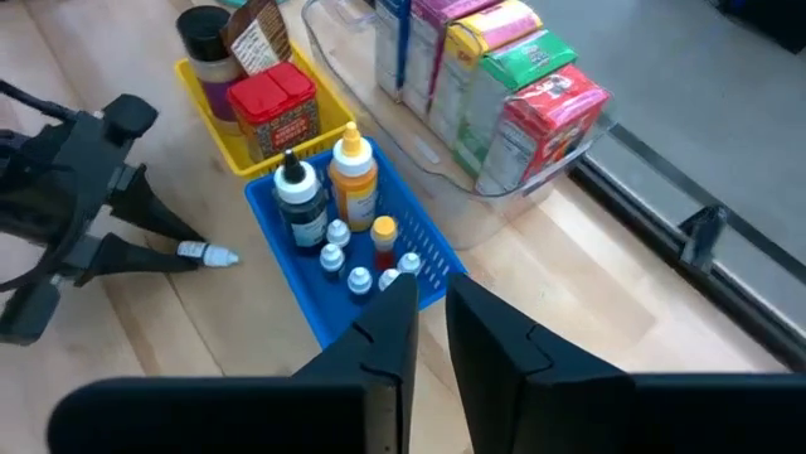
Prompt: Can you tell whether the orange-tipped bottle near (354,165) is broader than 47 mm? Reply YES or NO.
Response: NO

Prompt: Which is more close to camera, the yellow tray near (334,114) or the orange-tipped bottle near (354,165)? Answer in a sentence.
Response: The orange-tipped bottle is in front.

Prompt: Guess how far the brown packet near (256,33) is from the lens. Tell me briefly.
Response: About 342 mm.

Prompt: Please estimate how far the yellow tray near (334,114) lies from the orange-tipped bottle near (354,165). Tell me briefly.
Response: Looks like 116 mm.

